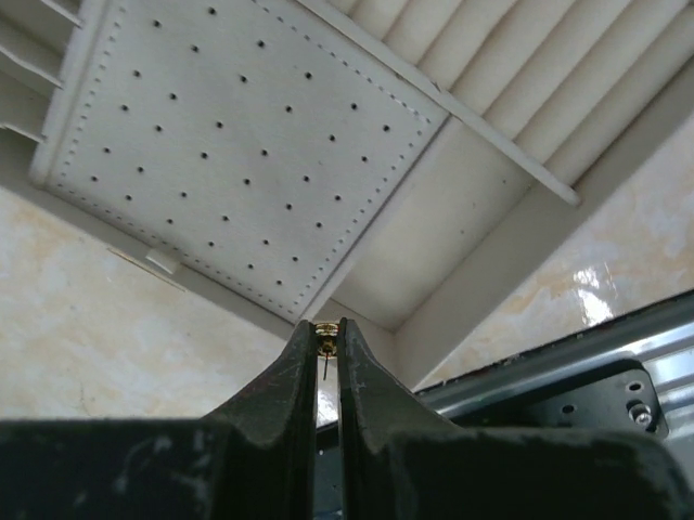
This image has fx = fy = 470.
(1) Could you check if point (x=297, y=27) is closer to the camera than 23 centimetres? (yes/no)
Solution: yes
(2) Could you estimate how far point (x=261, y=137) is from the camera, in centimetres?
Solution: 15.1
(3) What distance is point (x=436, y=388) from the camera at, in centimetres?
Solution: 29.8
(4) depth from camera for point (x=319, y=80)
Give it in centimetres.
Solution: 14.2
